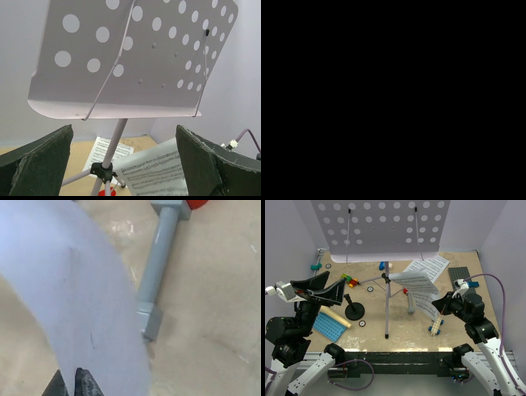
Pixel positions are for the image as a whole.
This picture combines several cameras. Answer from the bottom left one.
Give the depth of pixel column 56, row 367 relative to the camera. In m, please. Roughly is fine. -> 0.41
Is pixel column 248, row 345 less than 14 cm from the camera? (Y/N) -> N
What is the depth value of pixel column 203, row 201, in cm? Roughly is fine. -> 40
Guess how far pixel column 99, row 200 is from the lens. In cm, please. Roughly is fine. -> 46
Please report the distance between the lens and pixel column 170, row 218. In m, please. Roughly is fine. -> 0.39
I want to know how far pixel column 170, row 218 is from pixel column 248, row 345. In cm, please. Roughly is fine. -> 14
